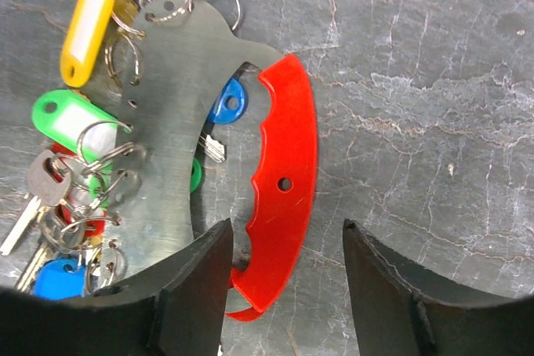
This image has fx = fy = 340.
1. If the yellow key at (91, 17) were moved halfway toward the red grip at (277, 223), would it then be right of the red grip in the camera's view?
[1] no
[2] yes
[1] no
2. After the wrist spins the camera half a turn around its viewing axis, where would the yellow key at (91, 17) be relative to the red grip: right or left?
[1] right
[2] left
[1] right
3. If the photo were rotated 90 degrees clockwise, which would be further right: the yellow key at (91, 17) or the red grip?
[1] the red grip
[2] the yellow key
[2] the yellow key
